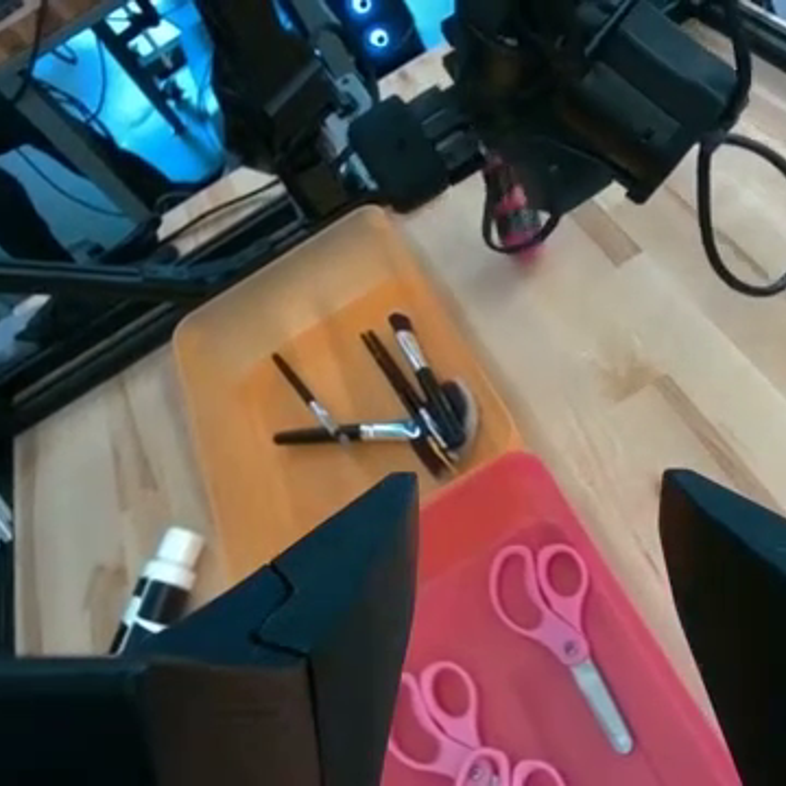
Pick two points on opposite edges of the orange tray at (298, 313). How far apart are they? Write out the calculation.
Real size ≈ 20.2 cm
Opposite edges: (201, 468), (451, 321)
Size in the image = √((451 − 201)² + (468 − 321)²) = 290 px
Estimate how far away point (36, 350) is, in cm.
66.5
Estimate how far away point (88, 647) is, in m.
0.490
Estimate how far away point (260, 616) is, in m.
0.062
